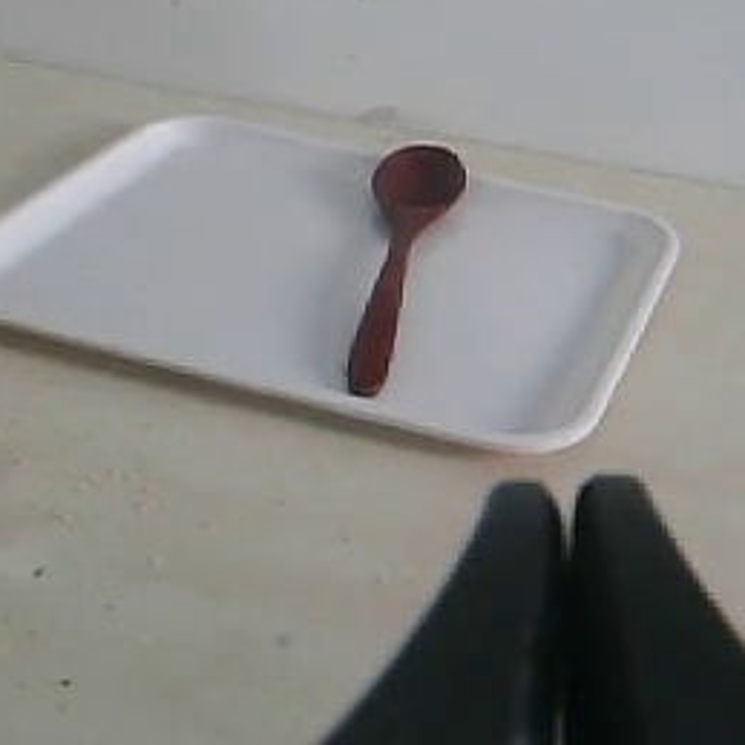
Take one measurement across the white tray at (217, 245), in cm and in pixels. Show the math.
Real span ≈ 26.4 cm
Edges: (17, 204), (633, 346)
Span in the image = √((633 - 17)² + (346 - 204)²) = 632 px
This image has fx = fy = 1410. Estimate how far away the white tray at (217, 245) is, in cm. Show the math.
Distance from the camera = focal length · real span / span in the image = 1410 · 26.4 / 632 = 58.9 cm
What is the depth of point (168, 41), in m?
0.74
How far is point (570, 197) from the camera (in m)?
0.66
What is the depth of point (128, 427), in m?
0.48
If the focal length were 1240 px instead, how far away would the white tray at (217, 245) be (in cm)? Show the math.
Distance from the camera = focal length · real span / span in the image = 1240 · 26.4 / 632 = 51.8 cm
